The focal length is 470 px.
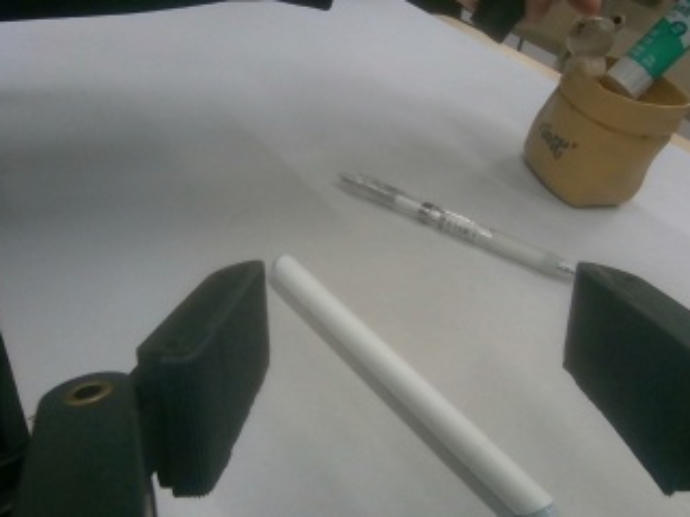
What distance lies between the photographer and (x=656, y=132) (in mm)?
265

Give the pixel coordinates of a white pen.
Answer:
(404, 388)

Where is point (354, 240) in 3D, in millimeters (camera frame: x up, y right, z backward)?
(10, 6, -253)

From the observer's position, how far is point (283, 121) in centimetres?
33.4

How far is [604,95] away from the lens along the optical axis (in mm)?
262

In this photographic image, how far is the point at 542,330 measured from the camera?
0.731 feet

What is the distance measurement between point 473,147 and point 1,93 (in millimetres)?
316

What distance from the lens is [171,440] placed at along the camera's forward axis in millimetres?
68

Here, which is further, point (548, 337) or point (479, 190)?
point (479, 190)

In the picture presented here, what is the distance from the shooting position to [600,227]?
296 mm

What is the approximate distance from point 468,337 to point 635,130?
0.166m

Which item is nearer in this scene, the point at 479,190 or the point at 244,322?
the point at 244,322

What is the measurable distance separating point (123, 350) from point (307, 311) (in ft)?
0.244

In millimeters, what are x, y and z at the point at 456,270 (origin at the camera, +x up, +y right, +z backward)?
(-6, 59, -246)

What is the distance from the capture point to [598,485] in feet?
0.556

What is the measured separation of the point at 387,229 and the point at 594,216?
0.491 ft

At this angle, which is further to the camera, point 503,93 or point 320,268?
point 503,93

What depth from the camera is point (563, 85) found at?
0.293 m
